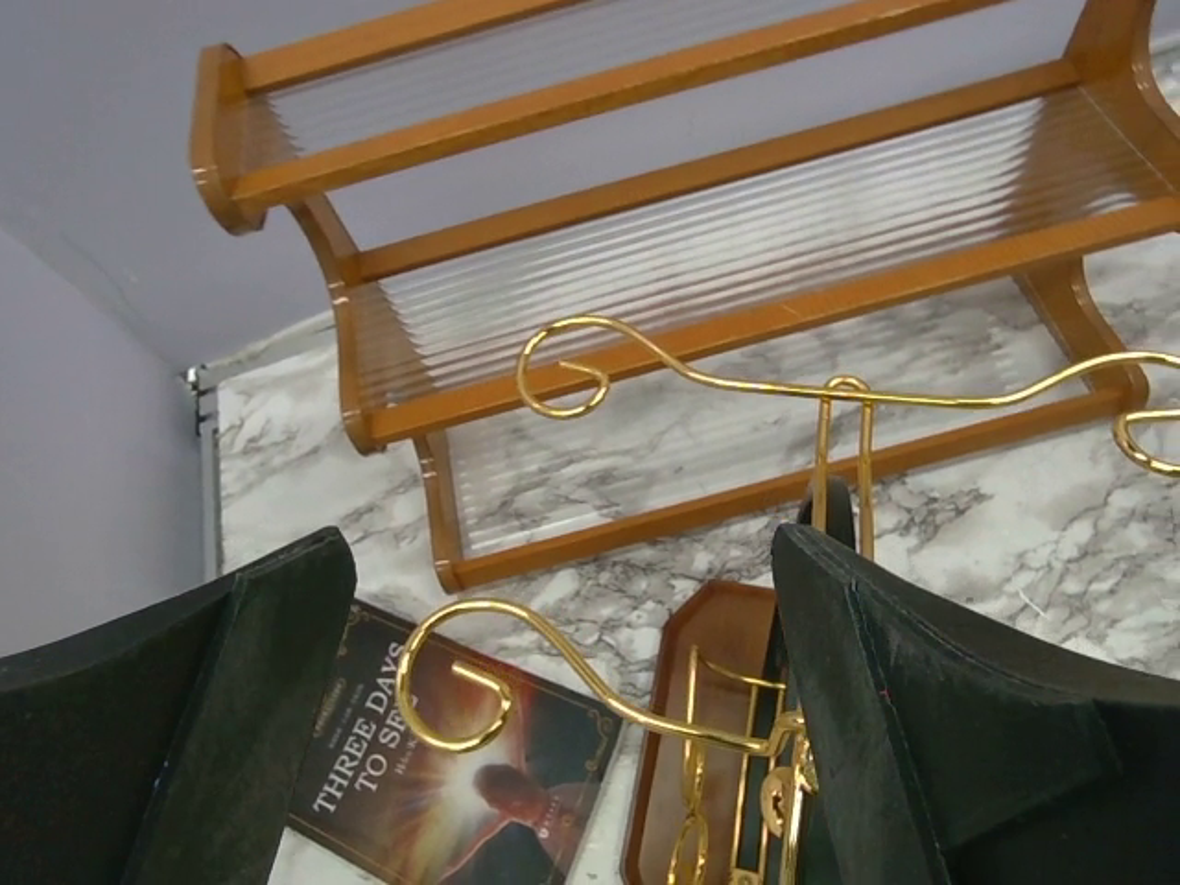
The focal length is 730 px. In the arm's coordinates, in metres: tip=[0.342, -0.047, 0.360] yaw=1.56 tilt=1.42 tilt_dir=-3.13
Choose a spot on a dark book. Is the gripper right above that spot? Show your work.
Dark book: pixel (424, 815)
Where the gripper would land: (665, 764)
Offset right in the image ≈ -0.150 m
Offset up in the image ≈ -0.025 m
Image right, in the arm's axes = (cos(yaw), sin(yaw)) = (cos(1.56), sin(1.56)) = (0.011, 1.000)
Image up, in the arm's axes = (-sin(yaw), cos(yaw)) = (-1.000, 0.011)
Move = offset right · image right + offset up · image up = -0.150 · (0.011, 1.000) + (-0.025) · (-1.000, 0.011) = (0.023, -0.150) m
Goal = tip + move = (0.342, -0.047) + (0.023, -0.150) = (0.365, -0.197) m
Length of the move = √(0.023² + (-0.150)²) = 0.152 m
Lined up (within 0.02 m)? 0.152 ≥ 0.02, so no
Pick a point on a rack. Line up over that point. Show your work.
Rack: pixel (707, 268)
Where the gripper would land: (665, 764)
Offset right in the image ≈ 0.052 m
Offset up in the image ≈ 0.331 m
Image right, in the arm's axes = (cos(yaw), sin(yaw)) = (cos(1.56), sin(1.56)) = (0.011, 1.000)
Image up, in the arm's axes = (-sin(yaw), cos(yaw)) = (-1.000, 0.011)
Move = offset right · image right + offset up · image up = 0.052 · (0.011, 1.000) + 0.331 · (-1.000, 0.011) = (-0.330, 0.056) m
Goal = tip + move = (0.342, -0.047) + (-0.330, 0.056) = (0.012, 0.009) m
Length of the move = √((-0.330)² + 0.056²) = 0.335 m
Lined up already (within 0.02 m)? 0.335 ≥ 0.02, so no
